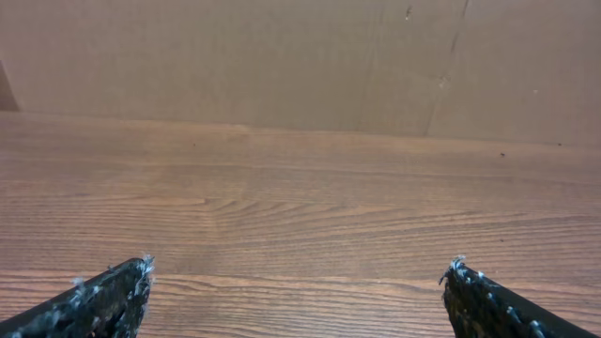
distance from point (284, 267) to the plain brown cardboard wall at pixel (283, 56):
386mm
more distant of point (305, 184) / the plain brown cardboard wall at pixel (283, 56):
the plain brown cardboard wall at pixel (283, 56)
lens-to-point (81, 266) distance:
292mm
